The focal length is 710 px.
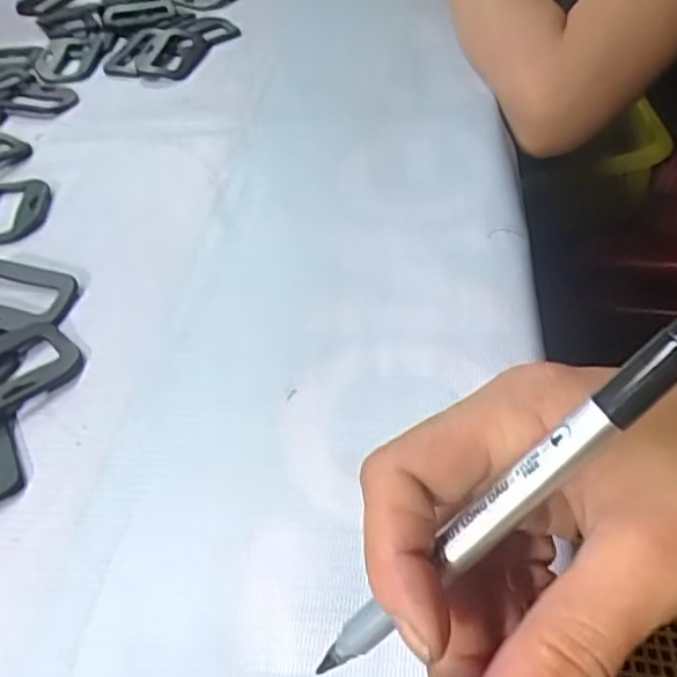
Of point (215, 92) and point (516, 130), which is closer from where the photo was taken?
point (516, 130)

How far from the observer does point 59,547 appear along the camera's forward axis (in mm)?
260

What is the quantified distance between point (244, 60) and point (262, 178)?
16.3 centimetres

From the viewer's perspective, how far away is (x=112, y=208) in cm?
41.4

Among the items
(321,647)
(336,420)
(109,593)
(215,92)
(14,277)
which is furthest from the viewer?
(215,92)

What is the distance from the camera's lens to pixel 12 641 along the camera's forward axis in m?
0.238

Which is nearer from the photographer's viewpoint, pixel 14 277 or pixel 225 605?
pixel 225 605

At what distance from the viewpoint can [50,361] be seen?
0.328 metres

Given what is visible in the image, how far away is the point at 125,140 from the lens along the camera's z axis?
0.469m

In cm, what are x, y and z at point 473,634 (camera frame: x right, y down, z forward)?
(3.2, 7.0, 16.5)

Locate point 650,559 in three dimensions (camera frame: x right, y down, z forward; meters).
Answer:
(0.064, 0.045, 0.141)

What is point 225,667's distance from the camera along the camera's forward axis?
0.732ft

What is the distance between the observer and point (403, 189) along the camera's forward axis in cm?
39.3

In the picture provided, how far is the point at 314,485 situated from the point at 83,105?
37.2 cm

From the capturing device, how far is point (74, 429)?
299 millimetres

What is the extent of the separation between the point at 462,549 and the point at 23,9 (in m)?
0.667

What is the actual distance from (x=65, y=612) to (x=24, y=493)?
0.057 meters

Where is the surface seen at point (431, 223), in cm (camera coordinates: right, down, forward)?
(4.8, -5.9, 36.4)

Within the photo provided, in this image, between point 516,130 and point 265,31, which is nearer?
point 516,130

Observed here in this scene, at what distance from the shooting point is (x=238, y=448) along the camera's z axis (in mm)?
283

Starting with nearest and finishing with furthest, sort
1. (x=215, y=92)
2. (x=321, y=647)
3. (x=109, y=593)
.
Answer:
(x=321, y=647), (x=109, y=593), (x=215, y=92)

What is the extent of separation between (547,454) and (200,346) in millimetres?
206

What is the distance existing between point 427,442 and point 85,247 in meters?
0.284
